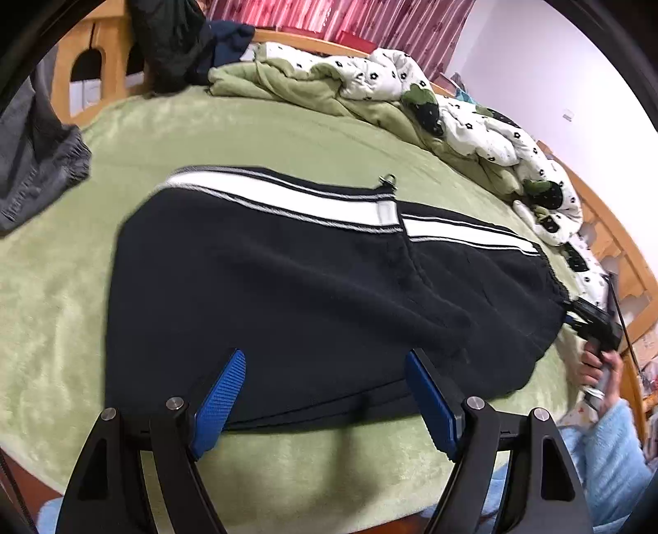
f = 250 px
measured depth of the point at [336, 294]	18.3 centimeters
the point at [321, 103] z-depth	61.8 centimeters
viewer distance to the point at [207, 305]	15.7 centimeters
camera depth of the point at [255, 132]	41.4 centimeters
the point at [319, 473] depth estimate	12.8 centimeters
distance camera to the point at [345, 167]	40.6 centimeters
